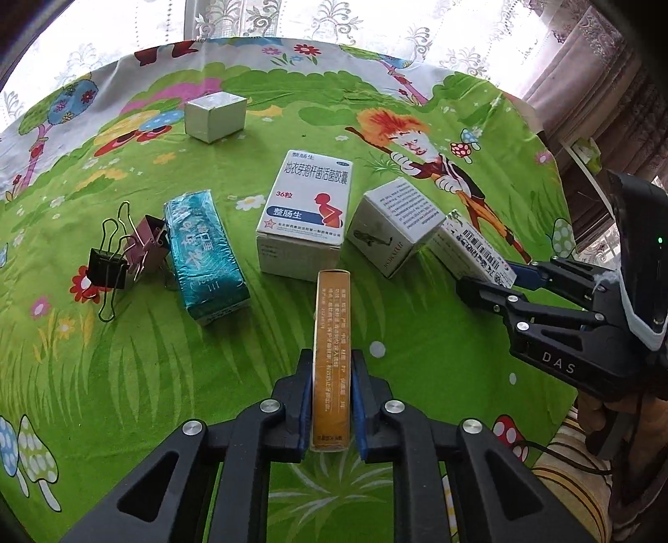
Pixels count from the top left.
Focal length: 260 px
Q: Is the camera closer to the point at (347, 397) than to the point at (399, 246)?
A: yep
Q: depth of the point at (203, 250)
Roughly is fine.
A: About 11cm.
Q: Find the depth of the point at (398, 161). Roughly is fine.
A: About 23cm.
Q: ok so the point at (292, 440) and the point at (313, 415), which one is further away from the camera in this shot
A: It's the point at (313, 415).
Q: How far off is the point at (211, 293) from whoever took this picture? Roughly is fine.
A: Looks like 11cm.
